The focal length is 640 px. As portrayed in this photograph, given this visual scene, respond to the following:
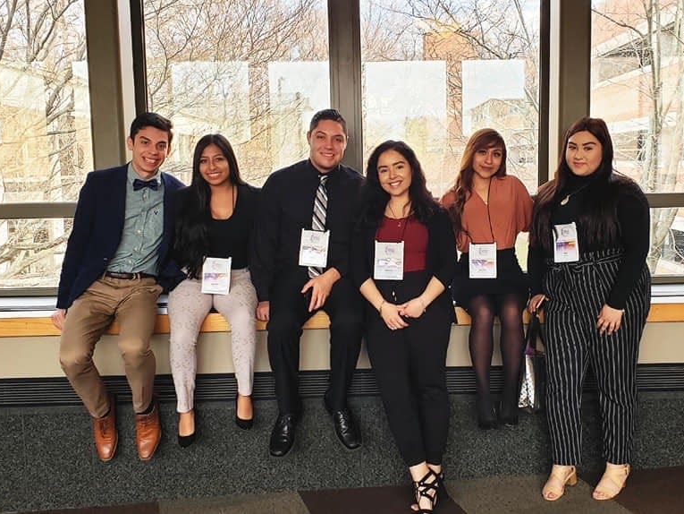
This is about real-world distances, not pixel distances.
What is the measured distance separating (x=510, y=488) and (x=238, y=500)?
1.14m

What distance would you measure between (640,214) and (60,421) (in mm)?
2509

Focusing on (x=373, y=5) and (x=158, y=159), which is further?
(x=373, y=5)

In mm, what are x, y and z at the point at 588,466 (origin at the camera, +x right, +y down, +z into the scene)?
(1085, 921, 2783)

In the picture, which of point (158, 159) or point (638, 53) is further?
point (638, 53)

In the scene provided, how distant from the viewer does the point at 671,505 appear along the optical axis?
2.45 metres

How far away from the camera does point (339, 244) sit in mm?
2705

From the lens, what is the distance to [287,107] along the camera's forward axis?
3303mm

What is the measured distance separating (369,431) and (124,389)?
1.06 metres

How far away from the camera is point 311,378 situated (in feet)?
9.05

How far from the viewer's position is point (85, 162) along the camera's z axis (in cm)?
328

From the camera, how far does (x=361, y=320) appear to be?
2.56 m

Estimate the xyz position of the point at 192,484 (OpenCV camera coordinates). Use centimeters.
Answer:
(-63, 96, 275)

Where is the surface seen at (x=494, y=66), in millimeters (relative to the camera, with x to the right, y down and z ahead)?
(785, -981, 3284)

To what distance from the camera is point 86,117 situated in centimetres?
325

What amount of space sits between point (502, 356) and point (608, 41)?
5.76 ft

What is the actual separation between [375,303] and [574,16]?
1810mm

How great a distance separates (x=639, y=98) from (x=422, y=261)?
163 centimetres

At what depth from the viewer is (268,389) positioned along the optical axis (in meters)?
2.75

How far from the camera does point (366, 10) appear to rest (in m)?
3.26

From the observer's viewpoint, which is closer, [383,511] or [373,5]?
[383,511]
